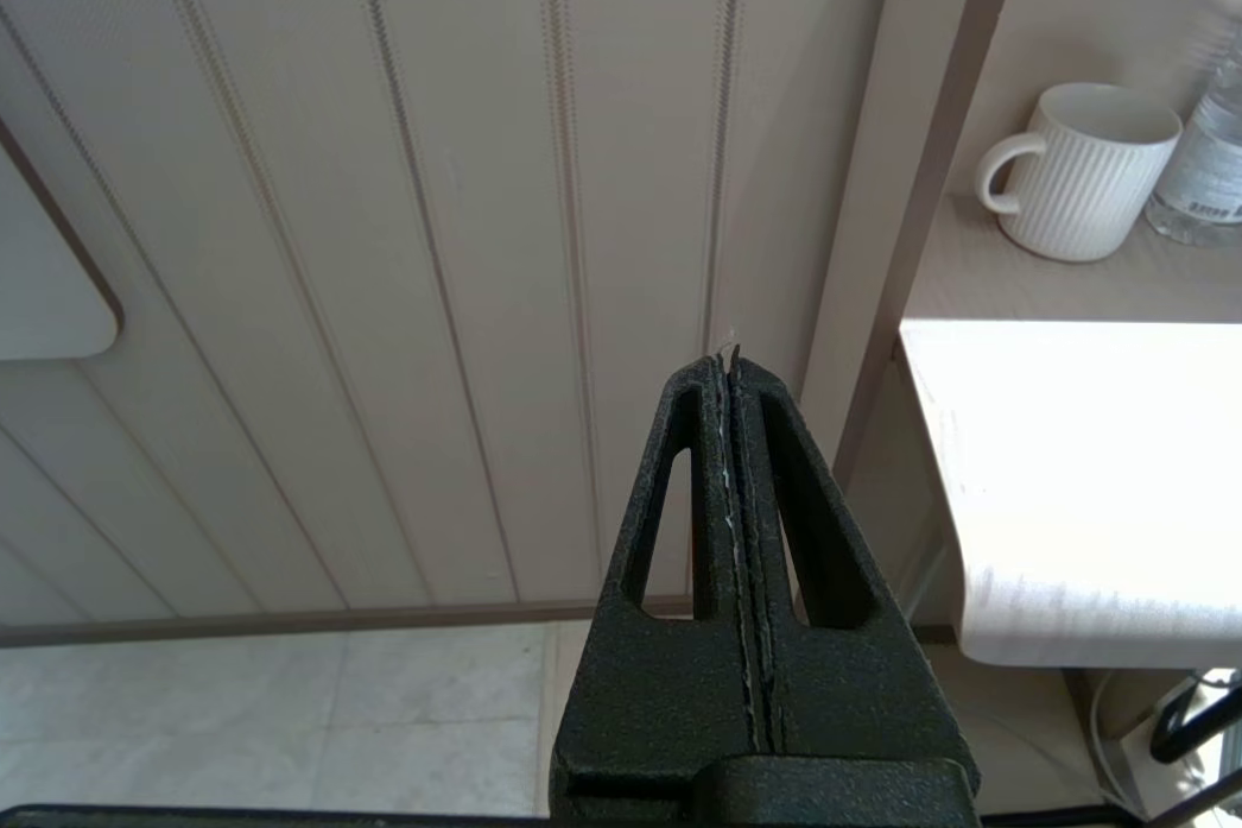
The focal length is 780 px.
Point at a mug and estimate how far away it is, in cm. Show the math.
Pixel: (1095, 146)
Endpoints: (1026, 249), (1114, 86)
Apparent span = sqrt((1114 - 1026)^2 + (249 - 86)^2) = 185 px
Physical span: about 12.7 cm
Distance = focal length * physical span / apparent span = 780 * 12.7 / 185 = 53.5 cm
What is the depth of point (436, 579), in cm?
109.5
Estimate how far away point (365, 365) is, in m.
0.786
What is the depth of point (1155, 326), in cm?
50.4
